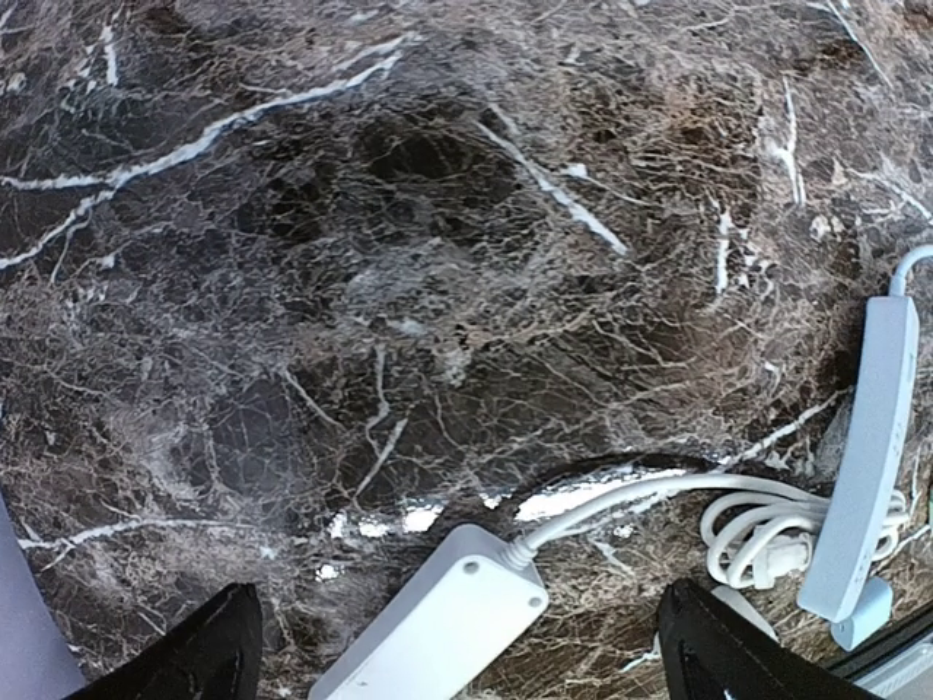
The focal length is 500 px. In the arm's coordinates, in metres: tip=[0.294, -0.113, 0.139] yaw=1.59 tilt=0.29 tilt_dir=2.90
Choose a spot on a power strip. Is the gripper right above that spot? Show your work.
Power strip: pixel (464, 605)
Where the gripper would land: (440, 435)
Gap right in the picture ≈ 0.008 m
Gap up in the picture ≈ -0.071 m
Picture right, in the arm's axes = (cos(yaw), sin(yaw)) = (cos(1.59), sin(1.59)) = (-0.019, 1.000)
Picture up, in the arm's axes = (-sin(yaw), cos(yaw)) = (-1.000, -0.019)
Move = gap right × picture right + gap up × picture up = 0.008 × (-0.019, 1.000) + (-0.071) × (-1.000, -0.019) = (0.071, 0.009) m
Goal = tip + move = (0.294, -0.113) + (0.071, 0.009) = (0.365, -0.104) m
Length of the move = √(0.071² + 0.009²) = 0.072 m
Lined up (within 0.02 m)? 0.072 ≥ 0.02, so no
